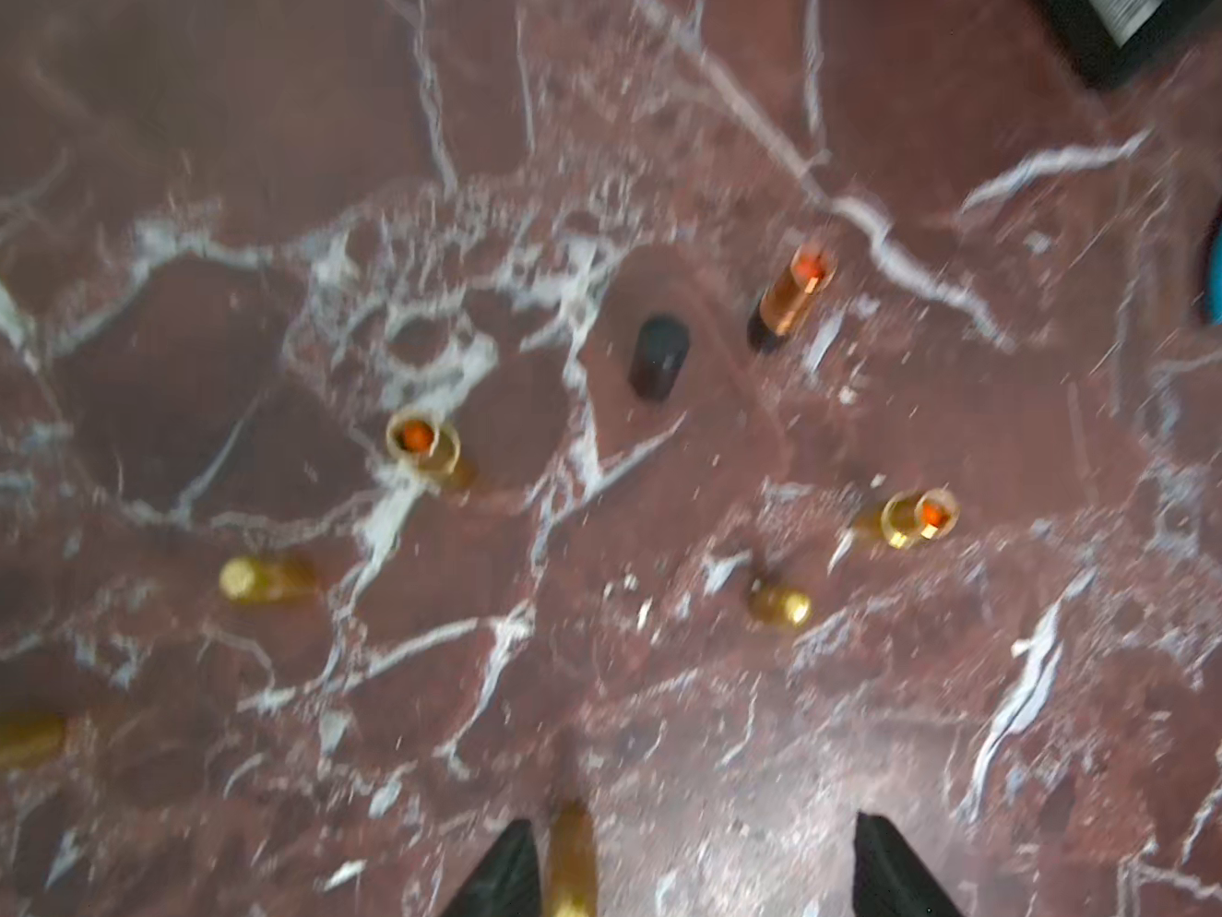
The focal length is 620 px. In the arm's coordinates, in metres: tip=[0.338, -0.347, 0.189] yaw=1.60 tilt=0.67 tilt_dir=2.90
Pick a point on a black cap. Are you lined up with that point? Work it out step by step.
Black cap: pixel (664, 339)
Where the gripper would land if lowered vertically: (614, 695)
Offset right in the image ~ 0.013 m
Offset up in the image ~ 0.127 m
Image right, in the arm's axes = (cos(yaw), sin(yaw)) = (cos(1.60), sin(1.60)) = (-0.029, 1.000)
Image up, in the arm's axes = (-sin(yaw), cos(yaw)) = (-1.000, -0.029)
Move = offset right * image right + offset up * image up = 0.013 * (-0.029, 1.000) + 0.127 * (-1.000, -0.029) = (-0.127, 0.009) m
Goal = tip + move = (0.338, -0.347) + (-0.127, 0.009) = (0.211, -0.338) m
Length of the move = sqrt((-0.127)**2 + 0.009**2) = 0.127 m
Lined up (within 0.02 m)? 0.127 >= 0.02, so no
